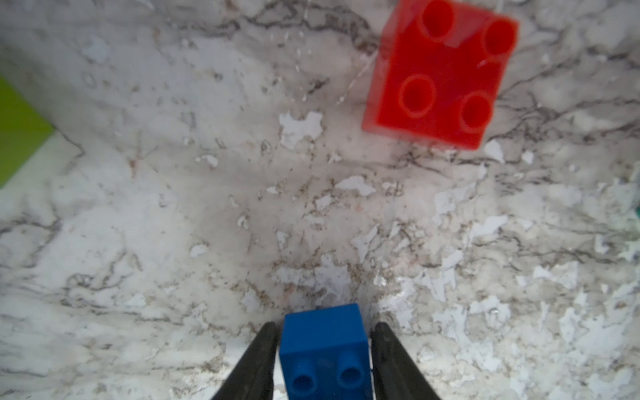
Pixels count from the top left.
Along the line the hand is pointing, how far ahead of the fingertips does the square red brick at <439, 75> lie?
0.005 m

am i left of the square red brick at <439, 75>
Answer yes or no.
yes

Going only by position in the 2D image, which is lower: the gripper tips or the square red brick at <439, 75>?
the gripper tips

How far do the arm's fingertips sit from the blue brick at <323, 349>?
0.020 m

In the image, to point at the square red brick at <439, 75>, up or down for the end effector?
up

